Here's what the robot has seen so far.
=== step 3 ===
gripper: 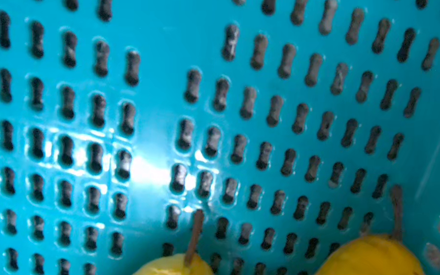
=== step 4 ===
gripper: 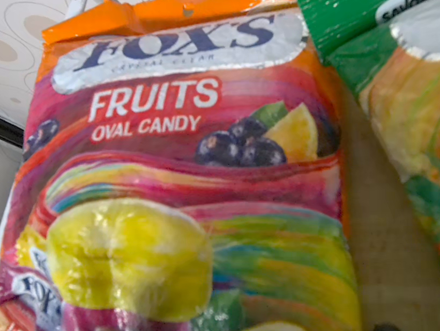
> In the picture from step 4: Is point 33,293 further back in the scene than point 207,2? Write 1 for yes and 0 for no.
0
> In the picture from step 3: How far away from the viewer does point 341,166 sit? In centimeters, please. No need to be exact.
Approximately 11 centimeters.
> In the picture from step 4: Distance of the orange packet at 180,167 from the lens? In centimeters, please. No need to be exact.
It's 10 centimeters away.
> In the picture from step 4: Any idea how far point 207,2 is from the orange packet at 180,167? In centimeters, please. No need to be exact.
Roughly 7 centimeters.
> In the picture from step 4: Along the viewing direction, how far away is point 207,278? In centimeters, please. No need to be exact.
Roughly 9 centimeters from the viewpoint.
